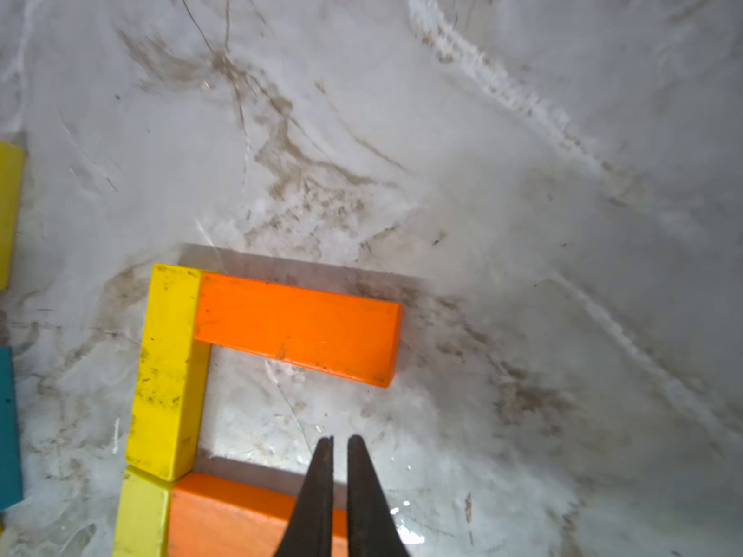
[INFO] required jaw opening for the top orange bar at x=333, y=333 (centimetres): 2.8
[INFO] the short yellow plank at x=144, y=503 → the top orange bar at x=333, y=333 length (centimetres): 11.7
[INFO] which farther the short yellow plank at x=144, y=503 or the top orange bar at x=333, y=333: short yellow plank
